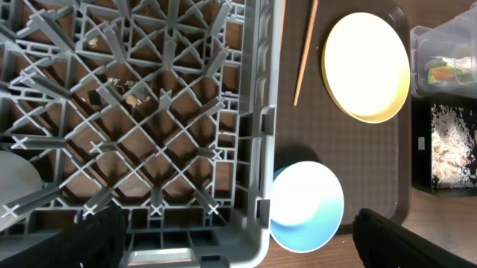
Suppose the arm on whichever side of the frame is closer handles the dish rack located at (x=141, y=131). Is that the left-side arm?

yes

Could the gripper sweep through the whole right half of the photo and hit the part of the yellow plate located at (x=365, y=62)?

yes

